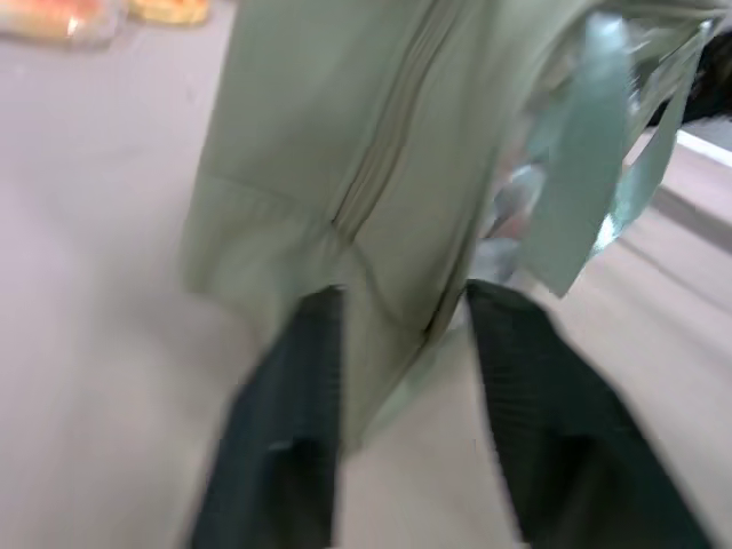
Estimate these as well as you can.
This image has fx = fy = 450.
Query: Which is the far one, the spot at pixel (117,42) or the spot at pixel (302,262)?
1: the spot at pixel (302,262)
2: the spot at pixel (117,42)
Result: 2: the spot at pixel (117,42)
Query: If I'm looking through this camera, how far away is the spot at pixel (334,154)?
1: 217 mm
2: 126 mm
3: 376 mm
4: 650 mm
Result: 2: 126 mm
Query: Quick check: how far is the spot at pixel (334,154) from the spot at pixel (302,262)?
1: 16 mm
2: 74 mm
3: 34 mm
Result: 3: 34 mm
Query: At what distance from the camera does the spot at pixel (378,227) appear?
1: 59 mm
2: 259 mm
3: 28 mm
4: 123 mm
Result: 4: 123 mm
